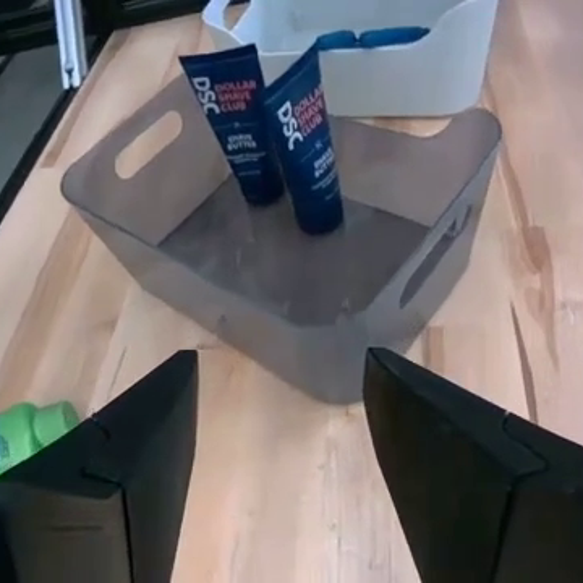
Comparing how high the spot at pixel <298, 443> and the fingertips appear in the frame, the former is lower.
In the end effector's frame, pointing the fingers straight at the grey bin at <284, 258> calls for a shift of 15 mm to the right and 40 mm down.
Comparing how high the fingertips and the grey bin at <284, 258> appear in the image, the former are lower.
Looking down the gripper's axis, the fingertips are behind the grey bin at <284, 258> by 208 mm.
